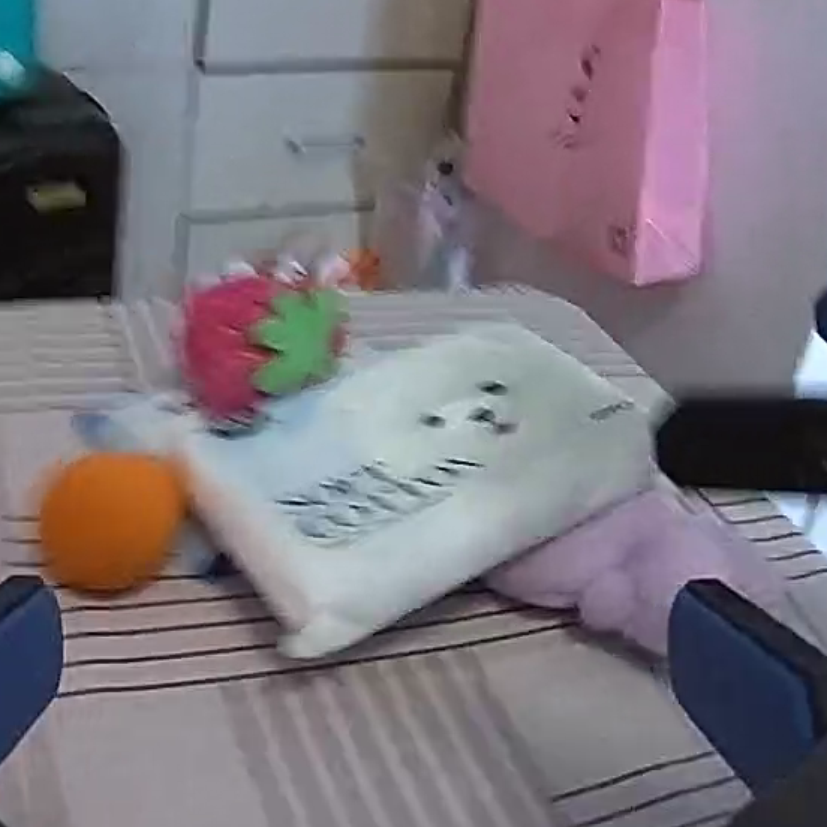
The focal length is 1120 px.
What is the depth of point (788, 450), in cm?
17.5
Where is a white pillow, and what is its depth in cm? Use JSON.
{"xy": [426, 483], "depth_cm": 31.5}
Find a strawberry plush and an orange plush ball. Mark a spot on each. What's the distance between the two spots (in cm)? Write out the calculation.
Strawberry plush: at (253, 340), depth ≈ 37.1 cm
Orange plush ball: at (111, 523), depth ≈ 30.3 cm
Offset across the image ≈ 6.1 cm
Depth offset = 37.1 - 30.3 = 6.8 cm
Distance = sqrt(offset across the image^2 + depth offset^2) = sqrt(6.1^2 + 6.8^2) = 9.1 cm
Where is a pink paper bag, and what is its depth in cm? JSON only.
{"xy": [591, 131], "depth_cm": 101.2}
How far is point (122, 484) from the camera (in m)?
0.309
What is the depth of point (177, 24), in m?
1.174
